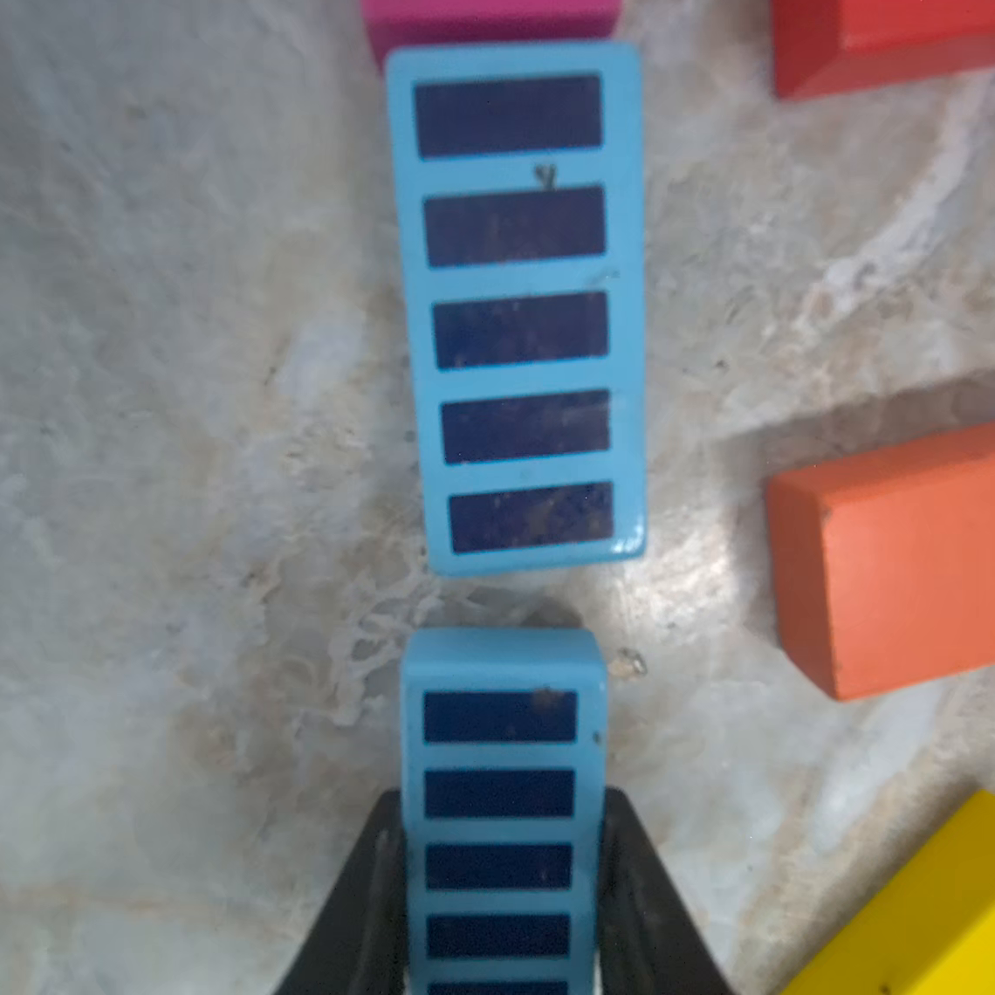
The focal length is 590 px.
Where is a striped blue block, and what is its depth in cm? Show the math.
Location: (518, 124)
Edges: (408, 313), (643, 300)
Apparent size = √((643 - 408)² + (313 - 300)²) = 235 px
Physical size ≈ 2.9 cm
Depth = focal length · physical size / apparent size = 590 · 2.9 / 235 = 7.3 cm
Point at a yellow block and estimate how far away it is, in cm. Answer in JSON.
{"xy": [989, 920], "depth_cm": 9.5}
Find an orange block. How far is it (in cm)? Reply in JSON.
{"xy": [965, 549], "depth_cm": 8.0}
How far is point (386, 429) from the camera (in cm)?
8.7
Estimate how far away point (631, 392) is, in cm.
7.3
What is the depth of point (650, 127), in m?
0.081
